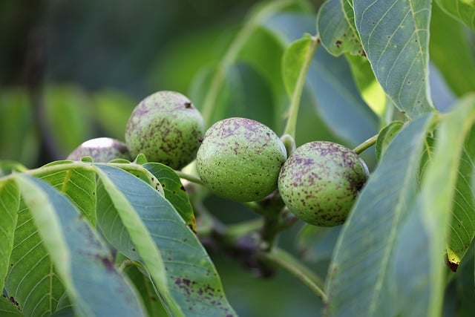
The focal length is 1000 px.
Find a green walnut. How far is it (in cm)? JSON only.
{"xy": [322, 182], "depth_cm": 48.4}
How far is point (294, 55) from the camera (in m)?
0.59
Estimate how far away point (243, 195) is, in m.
0.52
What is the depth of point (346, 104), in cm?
70.2
